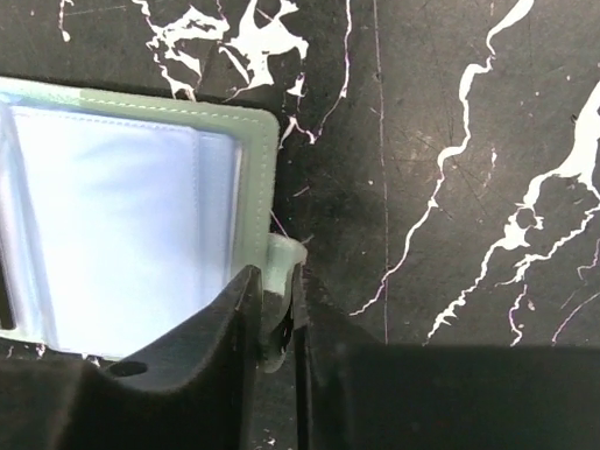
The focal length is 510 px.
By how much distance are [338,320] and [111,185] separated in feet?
0.314

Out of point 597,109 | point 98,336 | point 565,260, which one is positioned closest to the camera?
point 597,109

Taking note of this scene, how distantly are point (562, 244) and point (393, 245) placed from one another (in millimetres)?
54

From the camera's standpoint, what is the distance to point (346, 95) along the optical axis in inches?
5.65

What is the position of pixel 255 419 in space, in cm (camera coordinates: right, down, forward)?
(-1.9, 8.1, 21.3)

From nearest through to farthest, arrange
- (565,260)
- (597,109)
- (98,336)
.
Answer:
(597,109) < (565,260) < (98,336)

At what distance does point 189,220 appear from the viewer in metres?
0.164

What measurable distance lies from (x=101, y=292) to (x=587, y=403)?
0.570 ft

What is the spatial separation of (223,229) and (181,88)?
0.152ft

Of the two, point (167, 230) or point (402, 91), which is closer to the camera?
point (402, 91)

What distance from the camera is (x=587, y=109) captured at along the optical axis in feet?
0.458

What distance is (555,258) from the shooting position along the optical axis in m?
0.164

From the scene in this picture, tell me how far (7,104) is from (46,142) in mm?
15

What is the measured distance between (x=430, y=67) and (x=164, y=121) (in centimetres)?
7.8

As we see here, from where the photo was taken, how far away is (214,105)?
147 millimetres

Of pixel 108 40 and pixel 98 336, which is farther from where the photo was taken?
pixel 98 336

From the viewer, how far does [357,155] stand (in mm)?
152

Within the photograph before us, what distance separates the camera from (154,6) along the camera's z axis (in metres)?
0.136

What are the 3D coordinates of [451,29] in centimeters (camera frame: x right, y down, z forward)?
(4.0, -5.2, 13.3)

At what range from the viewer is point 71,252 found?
17.3 centimetres

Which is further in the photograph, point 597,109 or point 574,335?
point 574,335

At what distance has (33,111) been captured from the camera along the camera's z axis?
0.149 metres

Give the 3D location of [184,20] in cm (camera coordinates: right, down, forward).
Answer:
(-3.2, -5.6, 13.7)
